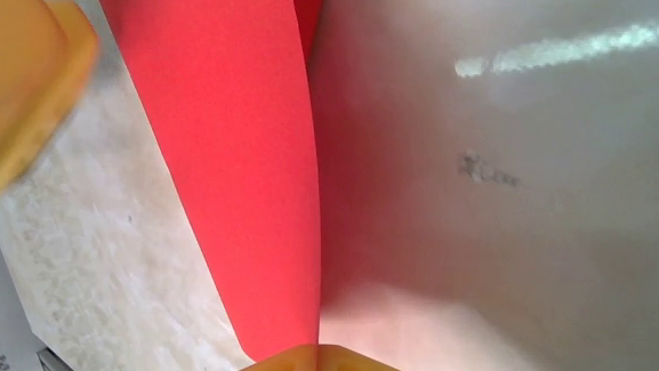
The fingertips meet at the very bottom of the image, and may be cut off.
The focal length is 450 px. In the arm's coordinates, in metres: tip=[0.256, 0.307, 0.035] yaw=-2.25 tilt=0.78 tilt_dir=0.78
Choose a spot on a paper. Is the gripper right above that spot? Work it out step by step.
Paper: pixel (238, 124)
Spot straight below the gripper: (391, 314)
Gap right in the picture ≈ -0.049 m
Gap up in the picture ≈ 0.040 m
Picture right, in the arm's axes = (cos(yaw), sin(yaw)) = (cos(-2.25), sin(-2.25)) = (-0.628, -0.778)
Picture up, in the arm's axes = (-sin(yaw), cos(yaw)) = (0.778, -0.628)
Move = gap right × picture right + gap up × picture up = -0.049 × (-0.628, -0.778) + 0.040 × (0.778, -0.628) = (0.062, 0.013) m
Goal = tip + move = (0.256, 0.307) + (0.062, 0.013) = (0.318, 0.320) m
Distance to move = √(0.062² + 0.013²) = 0.063 m
Lined up (within 0.02 m)? 0.063 ≥ 0.02, so no
